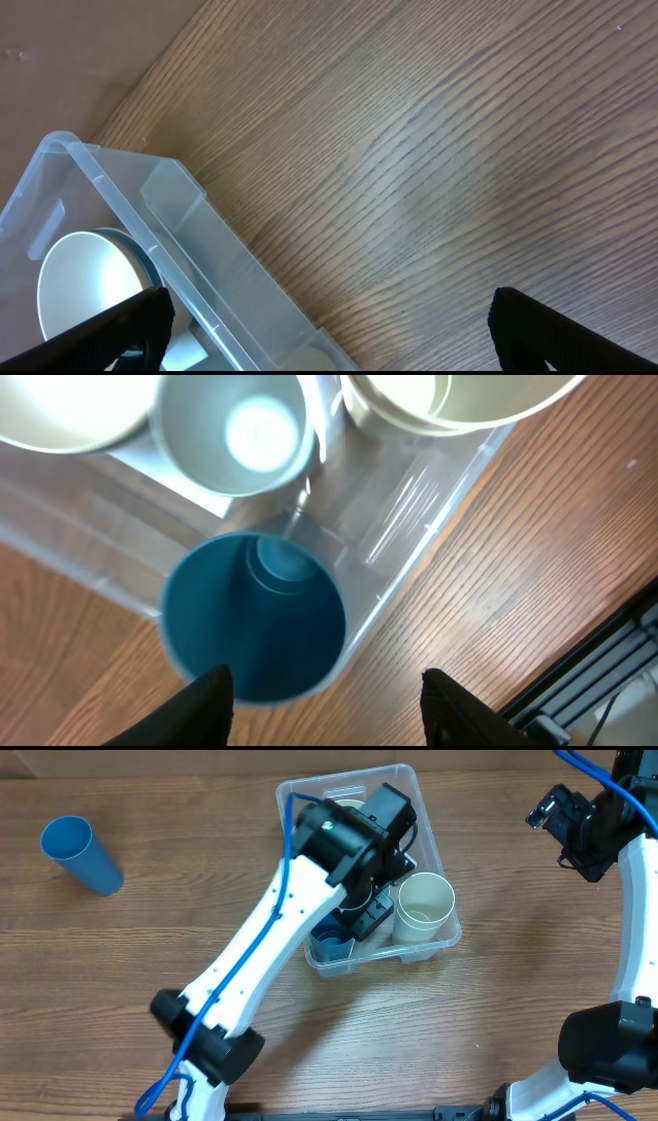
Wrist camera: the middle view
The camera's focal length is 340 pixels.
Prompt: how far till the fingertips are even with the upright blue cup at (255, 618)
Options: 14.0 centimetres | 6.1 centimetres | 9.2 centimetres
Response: 14.0 centimetres

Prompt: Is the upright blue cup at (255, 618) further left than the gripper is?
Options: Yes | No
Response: Yes

